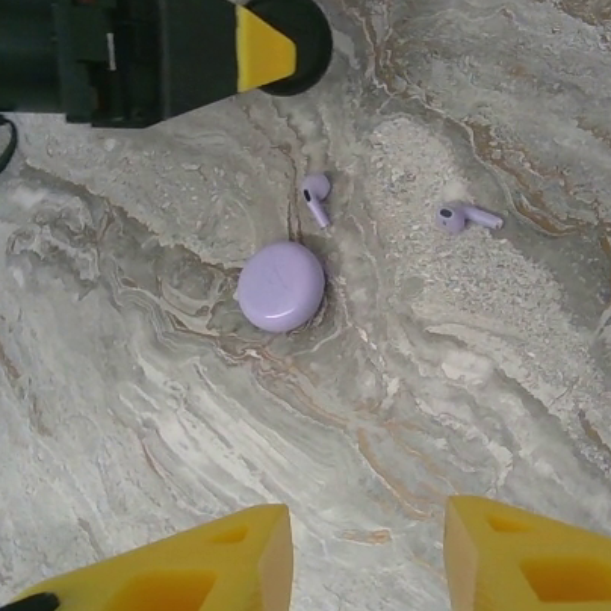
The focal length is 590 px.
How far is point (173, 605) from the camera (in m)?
0.072
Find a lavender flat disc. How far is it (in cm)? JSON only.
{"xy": [280, 286], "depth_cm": 31.0}
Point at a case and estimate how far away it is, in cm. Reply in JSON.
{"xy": [298, 40], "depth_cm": 26.6}
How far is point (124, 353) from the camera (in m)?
0.365
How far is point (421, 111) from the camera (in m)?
0.329
